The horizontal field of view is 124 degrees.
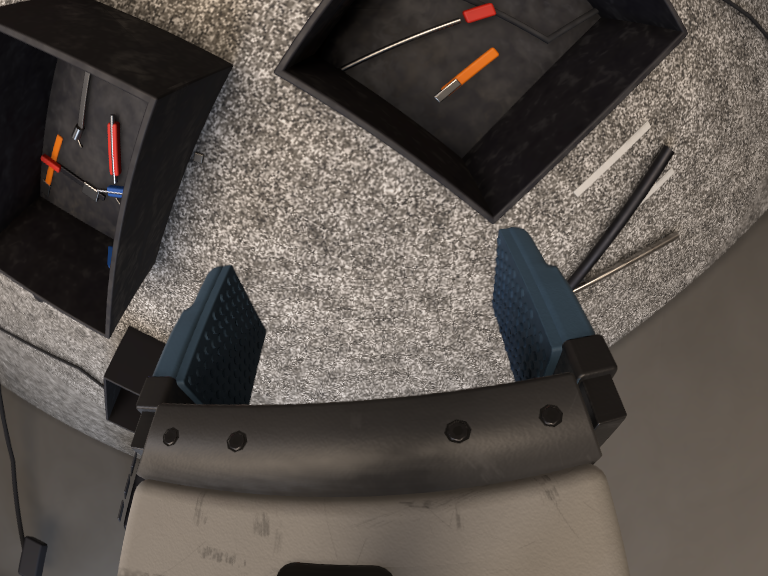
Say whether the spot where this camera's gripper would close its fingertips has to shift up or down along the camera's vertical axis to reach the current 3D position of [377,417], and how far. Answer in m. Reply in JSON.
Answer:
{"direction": "down", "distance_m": 0.025}

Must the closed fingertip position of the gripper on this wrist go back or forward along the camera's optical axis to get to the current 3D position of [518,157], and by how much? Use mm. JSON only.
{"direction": "forward", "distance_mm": 415}

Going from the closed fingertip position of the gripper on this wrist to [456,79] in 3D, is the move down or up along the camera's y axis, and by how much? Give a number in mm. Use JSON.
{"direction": "up", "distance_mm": 400}

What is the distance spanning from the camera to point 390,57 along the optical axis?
0.575m

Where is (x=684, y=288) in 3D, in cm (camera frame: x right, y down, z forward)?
(115.1, 0.2, 102.0)

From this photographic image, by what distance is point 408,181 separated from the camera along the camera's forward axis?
2.524 feet

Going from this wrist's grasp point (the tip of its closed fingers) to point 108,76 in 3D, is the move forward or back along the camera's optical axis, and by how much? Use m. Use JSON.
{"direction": "forward", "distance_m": 0.181}

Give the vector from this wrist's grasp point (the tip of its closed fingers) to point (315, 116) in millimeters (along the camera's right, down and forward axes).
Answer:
(-134, -350, 530)

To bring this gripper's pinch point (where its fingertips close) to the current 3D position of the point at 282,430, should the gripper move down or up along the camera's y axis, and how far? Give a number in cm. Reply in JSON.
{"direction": "down", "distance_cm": 2.9}

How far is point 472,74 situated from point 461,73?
0.022 m

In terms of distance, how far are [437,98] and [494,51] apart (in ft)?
0.496

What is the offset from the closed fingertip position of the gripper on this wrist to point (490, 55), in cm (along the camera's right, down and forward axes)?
(21.0, -44.4, 42.7)

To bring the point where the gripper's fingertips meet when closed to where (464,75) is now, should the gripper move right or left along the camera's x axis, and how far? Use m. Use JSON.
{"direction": "right", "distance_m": 0.161}

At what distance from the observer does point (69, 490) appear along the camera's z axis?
1634mm

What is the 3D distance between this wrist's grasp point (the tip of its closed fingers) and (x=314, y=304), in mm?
915

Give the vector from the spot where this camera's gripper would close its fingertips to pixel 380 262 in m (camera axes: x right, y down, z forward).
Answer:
(-0.003, -0.065, 0.793)

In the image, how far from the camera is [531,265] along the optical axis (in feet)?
0.321

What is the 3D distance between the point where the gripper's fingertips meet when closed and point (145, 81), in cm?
48.1

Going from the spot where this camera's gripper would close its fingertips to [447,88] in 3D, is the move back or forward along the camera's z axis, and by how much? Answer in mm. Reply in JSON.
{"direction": "forward", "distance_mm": 475}

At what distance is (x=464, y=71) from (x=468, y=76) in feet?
0.042
